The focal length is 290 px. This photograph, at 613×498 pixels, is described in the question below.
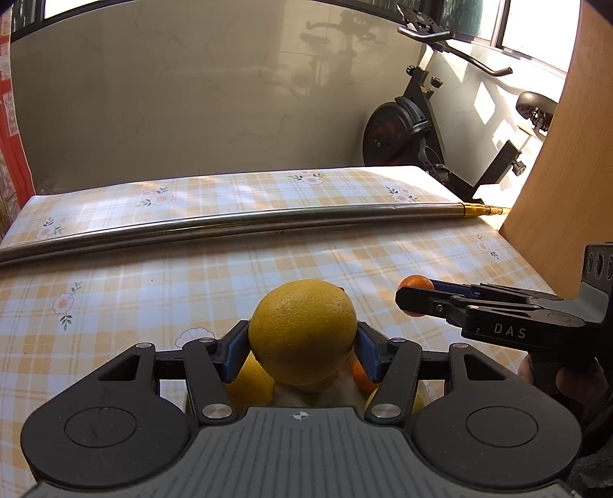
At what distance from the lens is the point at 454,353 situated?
0.087 meters

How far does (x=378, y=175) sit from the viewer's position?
590 mm

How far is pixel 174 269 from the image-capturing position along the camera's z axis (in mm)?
315

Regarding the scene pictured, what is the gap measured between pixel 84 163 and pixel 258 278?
144.8cm

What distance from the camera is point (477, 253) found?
1.383ft

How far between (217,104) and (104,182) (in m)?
0.737

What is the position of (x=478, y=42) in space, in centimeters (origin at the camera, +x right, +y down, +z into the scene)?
(84.2, -102.7, 86.5)

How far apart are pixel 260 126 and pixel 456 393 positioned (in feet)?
4.979

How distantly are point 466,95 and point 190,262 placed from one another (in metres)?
1.447

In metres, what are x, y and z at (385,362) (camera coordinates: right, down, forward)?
(0.030, 0.037, 0.094)

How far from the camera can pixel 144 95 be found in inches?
41.36

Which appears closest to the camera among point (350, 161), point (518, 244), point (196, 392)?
point (196, 392)

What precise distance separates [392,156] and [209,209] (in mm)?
1096

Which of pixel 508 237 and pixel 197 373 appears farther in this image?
pixel 508 237

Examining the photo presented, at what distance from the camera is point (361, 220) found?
1.369 feet

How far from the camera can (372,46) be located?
3.934 ft

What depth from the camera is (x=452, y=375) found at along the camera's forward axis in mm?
73

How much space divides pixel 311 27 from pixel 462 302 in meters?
1.468

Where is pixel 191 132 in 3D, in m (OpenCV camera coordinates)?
(-0.555, -0.634, 1.269)

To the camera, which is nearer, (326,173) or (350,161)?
(326,173)

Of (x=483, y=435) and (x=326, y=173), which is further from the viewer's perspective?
(x=326, y=173)

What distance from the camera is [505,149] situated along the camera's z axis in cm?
72.0

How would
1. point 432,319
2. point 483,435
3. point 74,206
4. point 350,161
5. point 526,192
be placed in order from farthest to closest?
point 350,161, point 526,192, point 74,206, point 432,319, point 483,435
